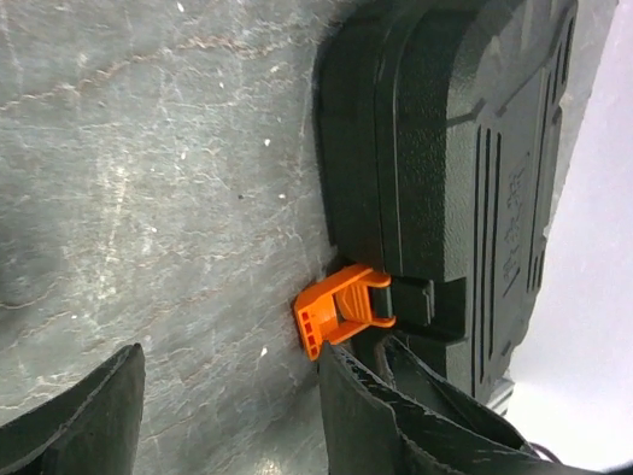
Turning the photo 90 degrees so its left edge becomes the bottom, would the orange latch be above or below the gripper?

above

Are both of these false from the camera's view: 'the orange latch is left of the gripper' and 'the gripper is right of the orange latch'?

yes

